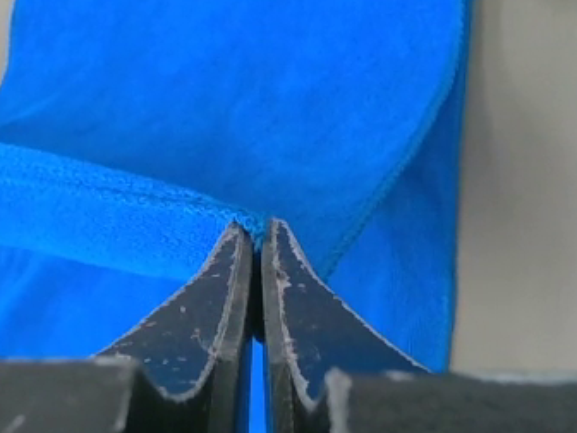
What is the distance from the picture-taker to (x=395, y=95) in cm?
30.4

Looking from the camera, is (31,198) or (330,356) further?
(31,198)

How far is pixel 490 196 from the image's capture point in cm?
28.8

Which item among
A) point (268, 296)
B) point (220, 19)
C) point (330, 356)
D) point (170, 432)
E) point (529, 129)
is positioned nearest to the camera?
point (170, 432)

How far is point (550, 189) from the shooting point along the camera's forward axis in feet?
0.909

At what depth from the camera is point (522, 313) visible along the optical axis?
0.902ft

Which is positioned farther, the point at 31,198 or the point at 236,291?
the point at 31,198

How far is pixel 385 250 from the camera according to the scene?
0.300m

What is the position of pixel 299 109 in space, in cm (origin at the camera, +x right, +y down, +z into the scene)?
(0.5, -5.3, 32.6)

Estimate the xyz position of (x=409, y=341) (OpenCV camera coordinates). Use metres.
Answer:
(0.051, 0.052, 0.290)

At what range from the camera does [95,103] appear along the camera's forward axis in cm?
38.7

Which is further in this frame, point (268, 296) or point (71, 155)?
point (71, 155)

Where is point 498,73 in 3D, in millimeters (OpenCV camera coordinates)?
(93, -64, 294)

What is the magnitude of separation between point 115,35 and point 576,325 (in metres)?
0.294

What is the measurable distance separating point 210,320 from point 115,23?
0.348 metres

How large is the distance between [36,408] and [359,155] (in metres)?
0.278

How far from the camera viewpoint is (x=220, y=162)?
33.3 centimetres

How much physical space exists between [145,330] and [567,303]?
0.220 metres

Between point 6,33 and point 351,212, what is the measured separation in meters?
0.308

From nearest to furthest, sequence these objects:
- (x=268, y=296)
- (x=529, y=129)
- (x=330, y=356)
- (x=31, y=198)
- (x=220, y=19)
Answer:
(x=330, y=356)
(x=268, y=296)
(x=31, y=198)
(x=529, y=129)
(x=220, y=19)

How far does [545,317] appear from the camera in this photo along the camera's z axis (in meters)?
0.271

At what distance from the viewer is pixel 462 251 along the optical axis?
0.952ft

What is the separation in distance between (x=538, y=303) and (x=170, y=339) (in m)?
0.221
